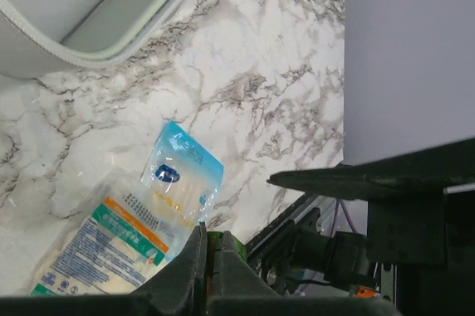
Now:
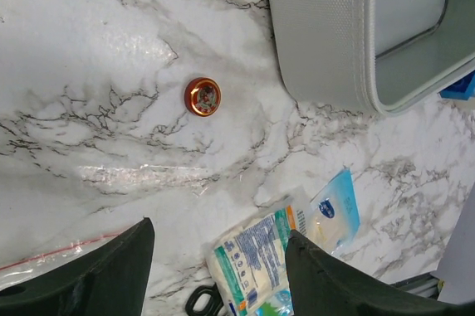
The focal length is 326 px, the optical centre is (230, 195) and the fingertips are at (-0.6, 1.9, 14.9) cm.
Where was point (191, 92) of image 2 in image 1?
out of view
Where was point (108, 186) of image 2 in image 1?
out of view
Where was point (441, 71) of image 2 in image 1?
out of view
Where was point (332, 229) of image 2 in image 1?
[185, 191]
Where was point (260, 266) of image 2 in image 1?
[107, 276]
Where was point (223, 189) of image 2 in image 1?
out of view
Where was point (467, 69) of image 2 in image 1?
out of view
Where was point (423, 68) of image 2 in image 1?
out of view
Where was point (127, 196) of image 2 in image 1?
out of view
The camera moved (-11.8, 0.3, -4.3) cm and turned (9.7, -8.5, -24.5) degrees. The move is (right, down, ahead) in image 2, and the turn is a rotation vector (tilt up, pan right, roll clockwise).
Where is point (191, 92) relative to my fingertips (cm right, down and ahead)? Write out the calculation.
In image 1: out of view, so can't triangulate
Depth ≈ 21.5 cm
Right of the camera = (x - centre x) · depth / focal length = (191 - 230) · 21.5 / 326 = -2.6 cm
Down from the camera = (y - centre y) · depth / focal length = (92 - 195) · 21.5 / 326 = -6.8 cm
Offset = (right, down, depth) - fingertips = (-2.6, -6.8, 21.5) - (-0.6, 1.9, 14.9) = (-2.0, -8.7, 6.6) cm
If I closed now, would that point be between the fingertips? no
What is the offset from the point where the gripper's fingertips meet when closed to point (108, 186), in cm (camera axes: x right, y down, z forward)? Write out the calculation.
In image 1: out of view, so can't triangulate
Depth ≈ 21.0 cm
Right of the camera = (x - centre x) · depth / focal length = (108 - 230) · 21.0 / 326 = -7.9 cm
Down from the camera = (y - centre y) · depth / focal length = (186 - 195) · 21.0 / 326 = -0.6 cm
Offset = (right, down, depth) - fingertips = (-7.9, -0.6, 21.0) - (-0.6, 1.9, 14.9) = (-7.3, -2.5, 6.1) cm
If I closed now, would that point be between the fingertips? no
